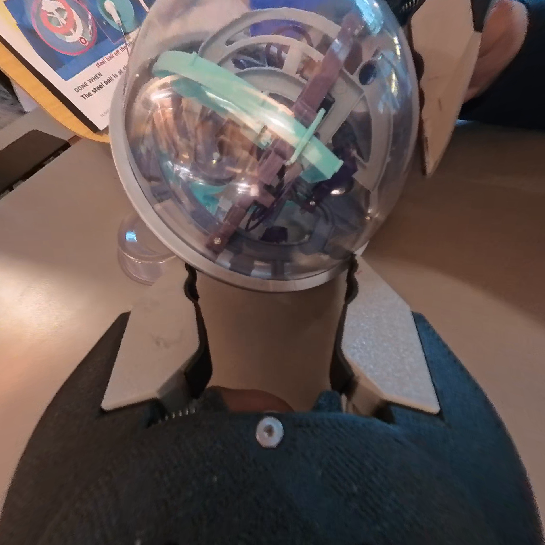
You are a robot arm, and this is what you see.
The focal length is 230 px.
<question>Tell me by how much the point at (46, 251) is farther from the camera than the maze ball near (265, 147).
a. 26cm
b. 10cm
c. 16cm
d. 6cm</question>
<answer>c.</answer>
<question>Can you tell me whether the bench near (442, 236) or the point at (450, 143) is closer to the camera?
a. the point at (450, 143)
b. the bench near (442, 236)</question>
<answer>b.</answer>
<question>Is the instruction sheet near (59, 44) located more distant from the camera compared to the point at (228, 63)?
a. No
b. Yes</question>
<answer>b.</answer>
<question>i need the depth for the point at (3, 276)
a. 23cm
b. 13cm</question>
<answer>a.</answer>
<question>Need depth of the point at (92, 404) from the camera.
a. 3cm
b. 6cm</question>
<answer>b.</answer>
